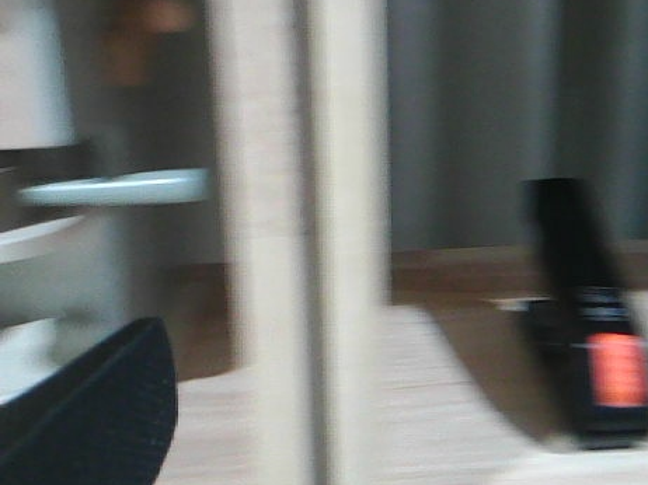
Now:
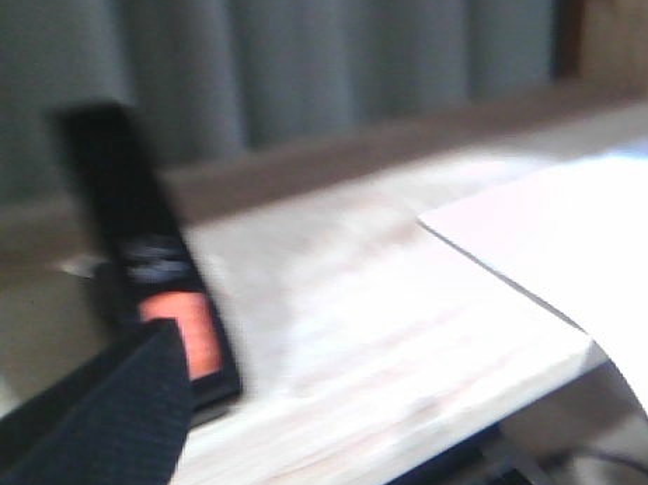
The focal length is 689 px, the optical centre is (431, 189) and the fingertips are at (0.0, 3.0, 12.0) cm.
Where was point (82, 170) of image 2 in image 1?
[544, 225]
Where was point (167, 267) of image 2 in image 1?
[607, 312]
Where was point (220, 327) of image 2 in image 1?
out of view
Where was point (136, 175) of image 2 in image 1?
[584, 238]
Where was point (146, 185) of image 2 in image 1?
[589, 246]
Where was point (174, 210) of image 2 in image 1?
[613, 270]
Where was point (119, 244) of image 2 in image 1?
[572, 287]
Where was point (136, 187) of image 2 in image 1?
[583, 246]
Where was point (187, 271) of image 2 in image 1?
[625, 318]
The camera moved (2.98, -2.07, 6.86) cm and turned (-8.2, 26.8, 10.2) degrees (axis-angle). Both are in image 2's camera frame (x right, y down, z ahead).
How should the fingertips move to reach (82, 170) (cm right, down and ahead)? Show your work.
Same point in image 1: (544, 225)
Lens distortion: small
With the camera's turn undone = (544, 225) rotated by (8.2, -26.8, -10.2) degrees = (211, 133)
Disparity in x = 211 − 82 = 129 px
Pixels from centre = 211 − 431 = -220 px
Depth = (focal length × move right − pixels from centre × move ahead) ÷ disparity = (689 × 2.98 − (-220) × 6.86) ÷ 129 = (2053.22 − (-1509.2)) ÷ 129 = 3562.42 ÷ 129 = 27.6 cm
Right of the camera ≈ -13.8 cm
Down from the camera ≈ -0.8 cm
Offset = (right, down, depth) − fingertips = (-13.8, -0.8, 27.6) − (0.0, 3.0, 12.0) = (-13.8, -3.8, 15.6) cm
Is that point where the fingertips would close? no
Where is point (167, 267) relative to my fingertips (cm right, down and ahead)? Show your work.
Same point in image 1: (607, 312)
Lens distortion: small
With the camera's turn undone = (607, 312) rotated by (8.2, -26.8, -10.2) degrees = (289, 207)
Disparity in x = 289 − 167 = 122 px
Pixels from centre = 289 − 431 = -142 px
Depth = (focal length × move right − pixels from centre × move ahead) ÷ disparity = (689 × 2.98 − (-142) × 6.86) ÷ 122 = (2053.22 − (-974.12)) ÷ 122 = 3027.34 ÷ 122 = 24.8 cm
Right of the camera = (x − centre x) × depth ÷ focal length = (167 − 431) × 24.8 ÷ 689 = -9.5 cm
Down from the camera = (y − centre y) × depth ÷ focal length = (267 − 189) × 24.8 ÷ 689 = 2.8 cm
Offset = (right, down, depth) − fingertips = (-9.5, 2.8, 24.8) − (0.0, 3.0, 12.0) = (-9.5, -0.2, 12.8) cm
Is that point where the fingertips would close? no
